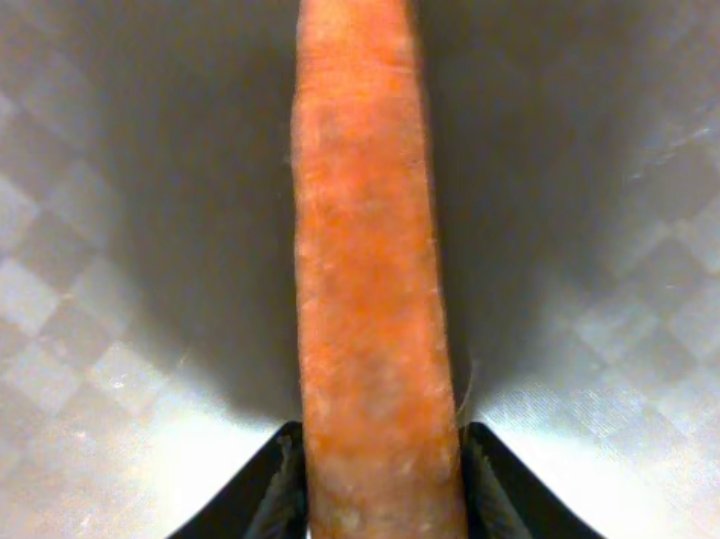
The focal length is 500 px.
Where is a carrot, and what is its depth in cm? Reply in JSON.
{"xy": [377, 386], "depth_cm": 7.6}
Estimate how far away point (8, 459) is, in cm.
10.7
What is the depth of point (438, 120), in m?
0.085
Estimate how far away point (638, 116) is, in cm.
8.4
